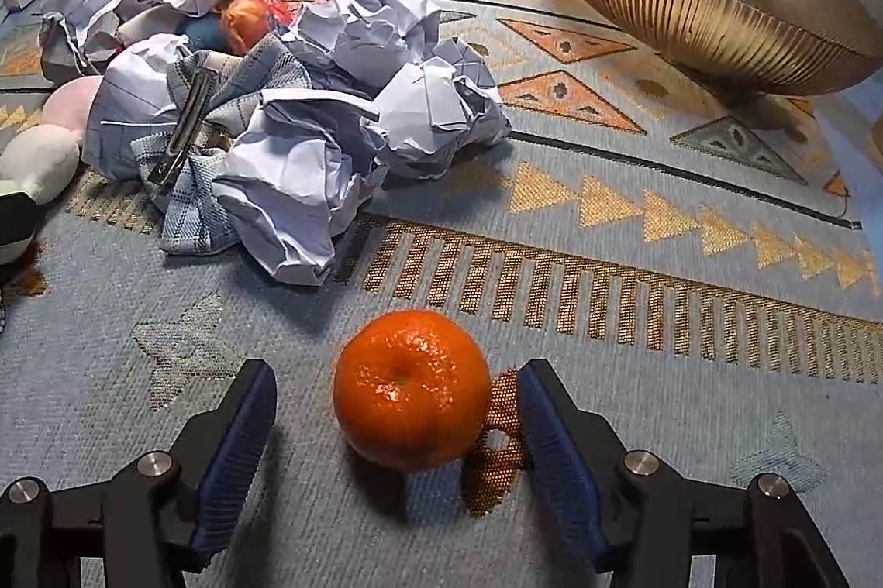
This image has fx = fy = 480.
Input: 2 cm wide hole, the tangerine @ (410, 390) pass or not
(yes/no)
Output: No.
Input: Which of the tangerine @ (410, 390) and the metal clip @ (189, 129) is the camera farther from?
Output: metal clip
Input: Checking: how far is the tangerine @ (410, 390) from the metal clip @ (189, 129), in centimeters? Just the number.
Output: 13.1
